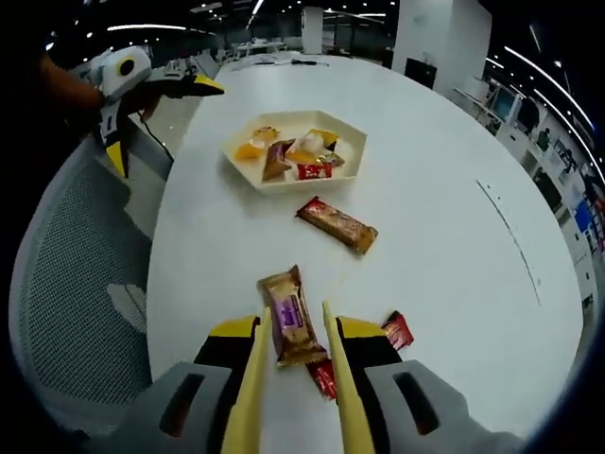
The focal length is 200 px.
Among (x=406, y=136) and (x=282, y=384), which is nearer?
(x=282, y=384)

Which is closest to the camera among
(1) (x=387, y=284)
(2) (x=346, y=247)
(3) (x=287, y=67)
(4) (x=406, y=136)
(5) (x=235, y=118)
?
(1) (x=387, y=284)

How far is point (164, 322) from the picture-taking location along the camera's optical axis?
0.511 ft

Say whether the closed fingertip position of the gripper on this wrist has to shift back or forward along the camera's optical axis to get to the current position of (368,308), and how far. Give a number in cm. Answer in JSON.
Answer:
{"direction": "forward", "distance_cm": 4.0}

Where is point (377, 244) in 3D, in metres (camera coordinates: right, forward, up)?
(0.086, 0.206, -0.015)

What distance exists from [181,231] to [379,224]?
240mm

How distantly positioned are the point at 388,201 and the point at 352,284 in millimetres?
124

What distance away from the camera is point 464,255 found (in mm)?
194

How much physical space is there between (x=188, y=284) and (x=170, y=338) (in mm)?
62

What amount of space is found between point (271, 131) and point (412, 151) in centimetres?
26.2

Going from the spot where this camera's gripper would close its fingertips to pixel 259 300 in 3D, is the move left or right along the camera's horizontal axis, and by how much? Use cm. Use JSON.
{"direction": "left", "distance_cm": 4.8}

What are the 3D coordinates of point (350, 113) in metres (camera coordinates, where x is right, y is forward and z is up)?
(0.117, 0.392, 0.268)

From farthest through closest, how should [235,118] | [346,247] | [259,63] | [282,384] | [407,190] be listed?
[259,63], [235,118], [407,190], [346,247], [282,384]

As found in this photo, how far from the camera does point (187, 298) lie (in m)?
0.17

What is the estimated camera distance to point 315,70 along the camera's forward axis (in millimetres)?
702

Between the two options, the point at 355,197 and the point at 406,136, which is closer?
the point at 355,197

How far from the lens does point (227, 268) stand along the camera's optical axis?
0.19 meters

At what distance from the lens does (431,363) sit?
130mm

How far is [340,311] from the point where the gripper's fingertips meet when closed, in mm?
51

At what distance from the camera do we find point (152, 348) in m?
0.14

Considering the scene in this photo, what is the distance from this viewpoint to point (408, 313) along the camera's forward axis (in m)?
0.16

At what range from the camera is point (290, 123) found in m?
0.33

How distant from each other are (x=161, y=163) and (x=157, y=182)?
0.04m

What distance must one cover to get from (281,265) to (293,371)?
0.335 ft

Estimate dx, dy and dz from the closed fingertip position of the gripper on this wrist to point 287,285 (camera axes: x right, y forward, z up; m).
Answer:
(-0.021, 0.039, 0.009)

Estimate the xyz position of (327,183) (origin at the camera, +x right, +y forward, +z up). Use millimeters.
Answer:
(33, 222, 55)
